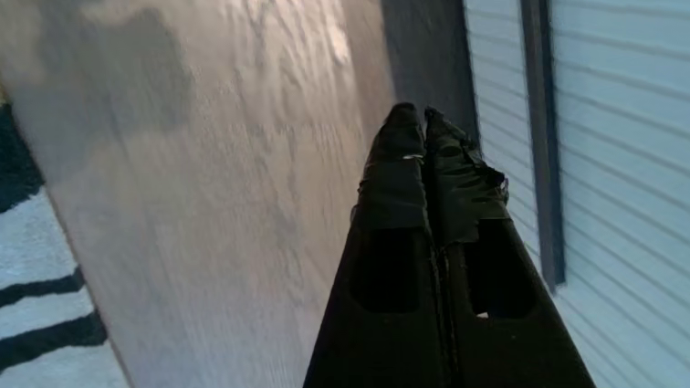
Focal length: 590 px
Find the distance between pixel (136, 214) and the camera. Around 0.653 meters
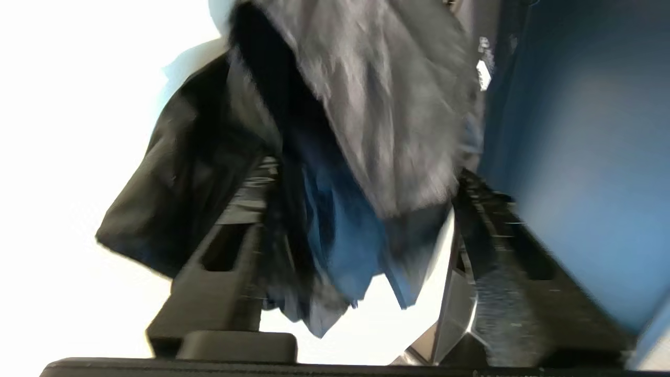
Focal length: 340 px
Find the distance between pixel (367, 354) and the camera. Around 0.414 meters
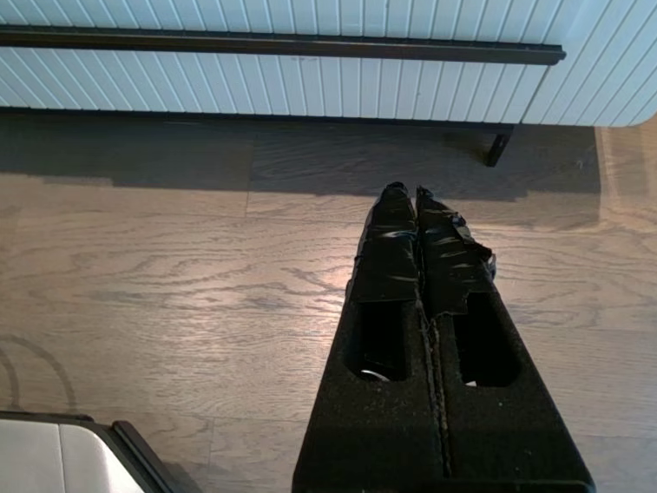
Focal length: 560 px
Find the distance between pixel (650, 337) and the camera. Around 0.682 meters
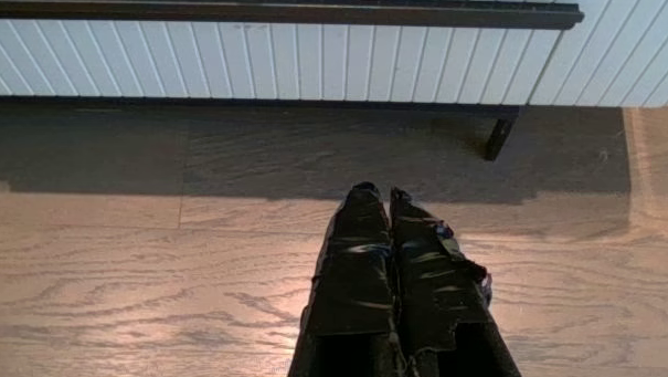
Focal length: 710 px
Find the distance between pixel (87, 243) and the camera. Around 0.745 meters
